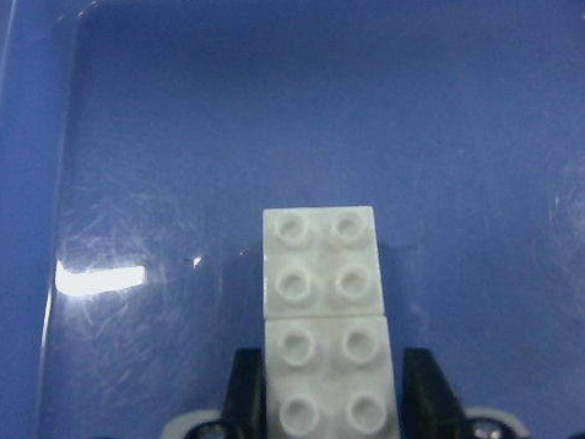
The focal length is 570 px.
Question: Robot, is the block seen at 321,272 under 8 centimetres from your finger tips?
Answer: Yes.

